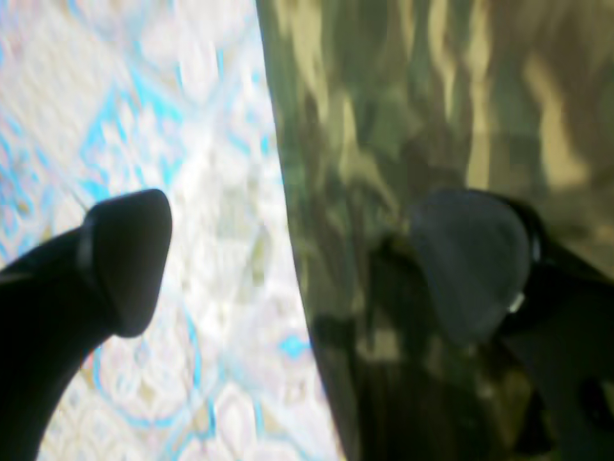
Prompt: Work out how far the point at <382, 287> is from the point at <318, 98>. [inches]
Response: 4.1

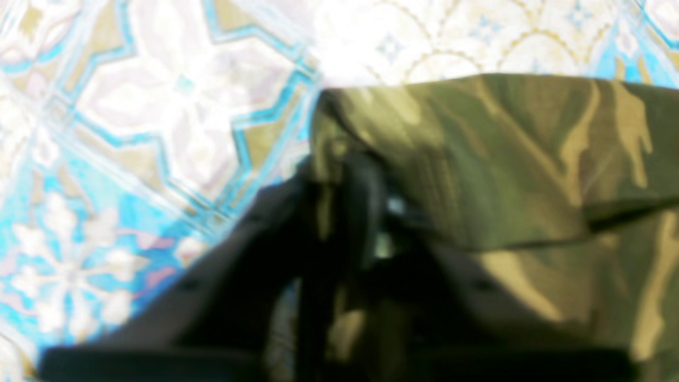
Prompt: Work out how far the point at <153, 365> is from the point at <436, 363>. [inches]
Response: 1.6

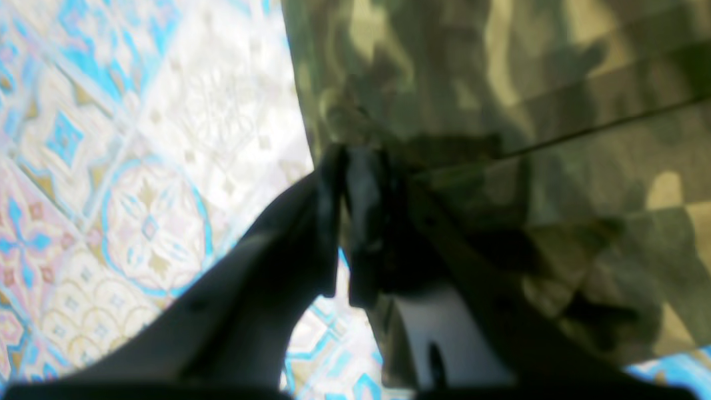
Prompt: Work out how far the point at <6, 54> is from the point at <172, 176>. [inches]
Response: 6.5

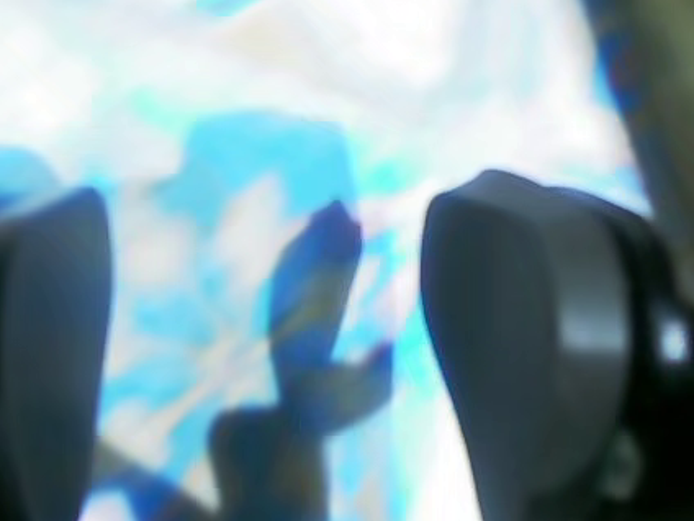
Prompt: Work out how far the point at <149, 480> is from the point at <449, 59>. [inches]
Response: 3.5

